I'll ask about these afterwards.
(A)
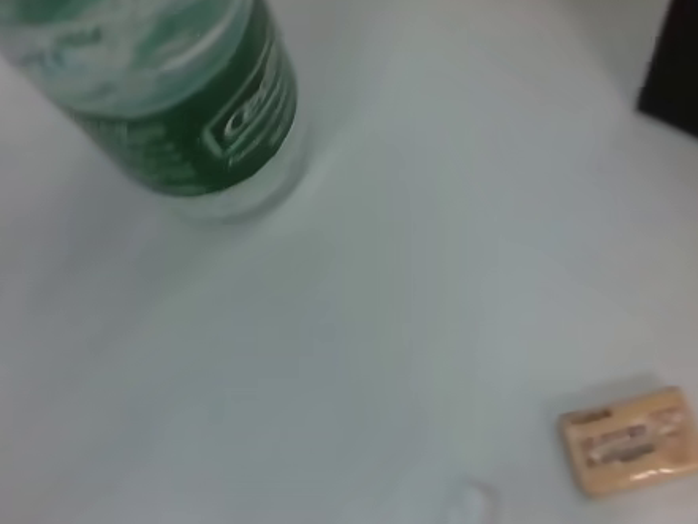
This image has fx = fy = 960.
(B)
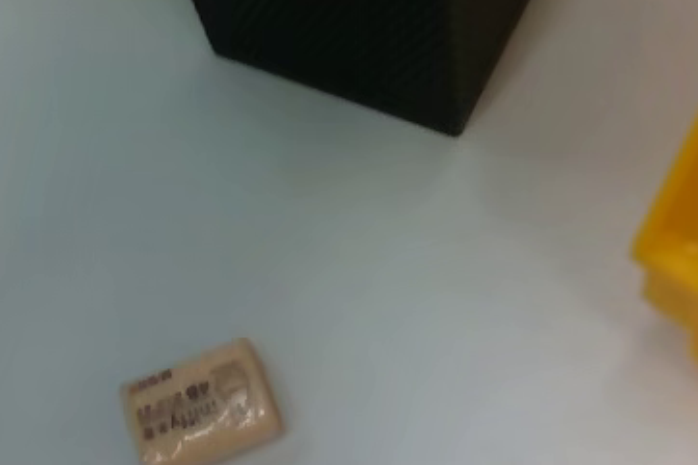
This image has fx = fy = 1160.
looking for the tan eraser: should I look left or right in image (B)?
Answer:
left
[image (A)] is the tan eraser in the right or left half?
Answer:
right
